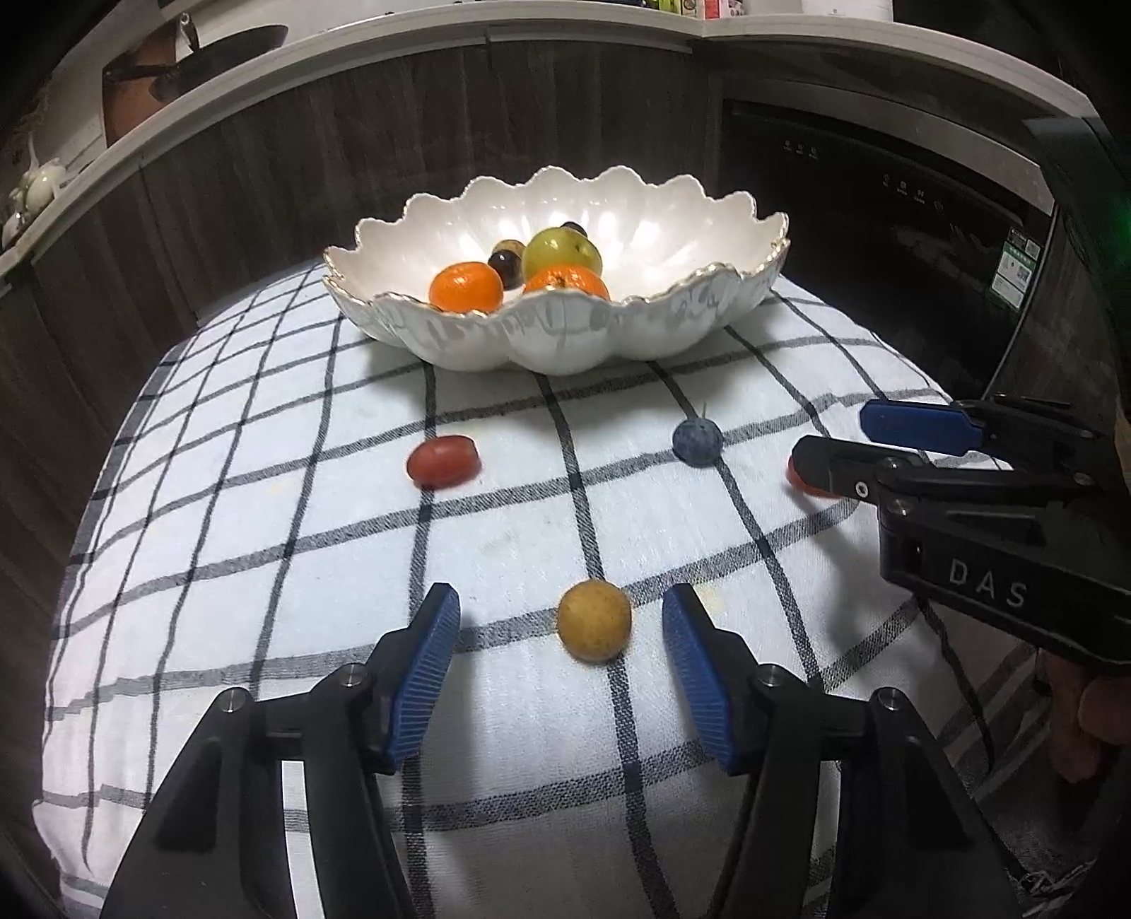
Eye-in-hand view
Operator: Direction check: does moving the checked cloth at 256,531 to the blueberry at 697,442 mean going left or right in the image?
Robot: Right
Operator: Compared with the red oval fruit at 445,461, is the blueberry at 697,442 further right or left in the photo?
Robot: Right
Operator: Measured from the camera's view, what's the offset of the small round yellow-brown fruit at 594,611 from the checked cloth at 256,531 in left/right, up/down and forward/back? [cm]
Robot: Right by 14.4 cm, down by 1.3 cm, back by 4.5 cm
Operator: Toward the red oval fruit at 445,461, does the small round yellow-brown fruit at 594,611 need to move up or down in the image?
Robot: Up
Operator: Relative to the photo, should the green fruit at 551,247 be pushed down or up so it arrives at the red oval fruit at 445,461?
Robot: Down
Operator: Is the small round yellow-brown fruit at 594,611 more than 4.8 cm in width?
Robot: No
